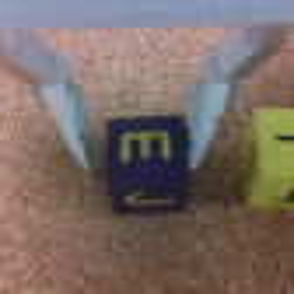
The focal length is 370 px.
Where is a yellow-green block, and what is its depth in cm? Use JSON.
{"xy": [267, 152], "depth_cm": 15.2}
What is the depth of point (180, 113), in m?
0.206
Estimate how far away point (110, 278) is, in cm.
16.2
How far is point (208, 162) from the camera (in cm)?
18.9
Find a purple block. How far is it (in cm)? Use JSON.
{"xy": [148, 169], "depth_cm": 15.3}
